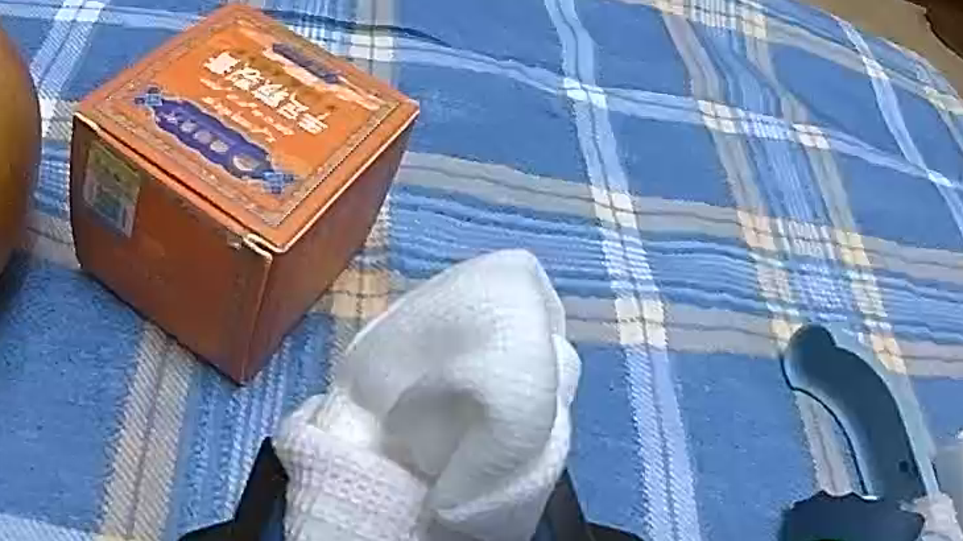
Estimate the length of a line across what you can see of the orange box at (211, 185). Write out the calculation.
Real size ≈ 6.0 cm
Edges: (128, 302), (312, 45)
Apparent size = √((312 − 128)² + (302 − 45)²) = 316 px
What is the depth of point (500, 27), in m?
0.25
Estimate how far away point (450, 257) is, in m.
0.18
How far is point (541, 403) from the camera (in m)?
0.09
